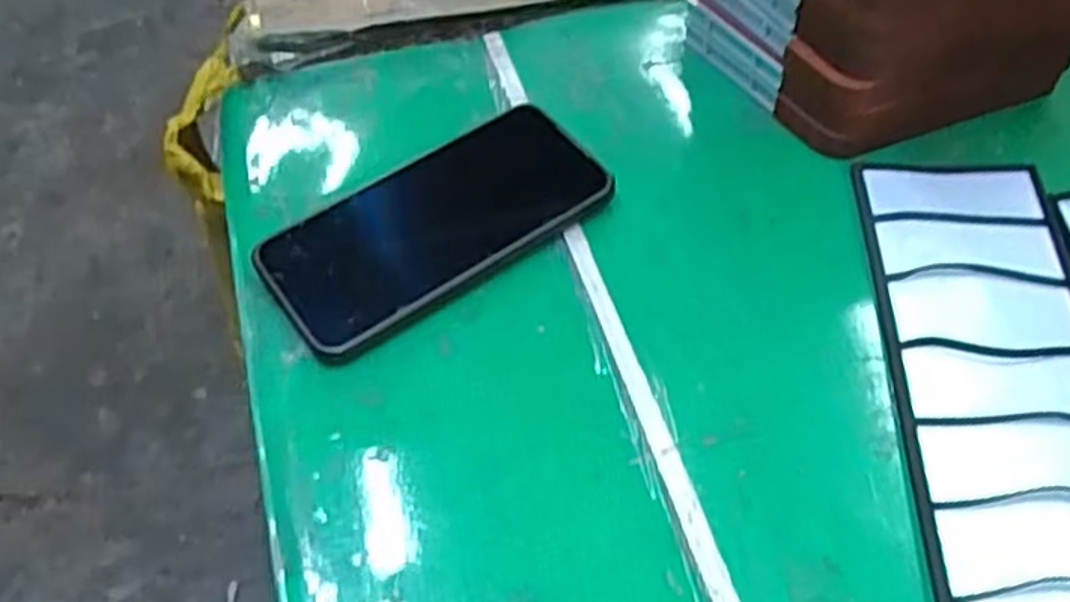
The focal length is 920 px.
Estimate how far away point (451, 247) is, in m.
0.434
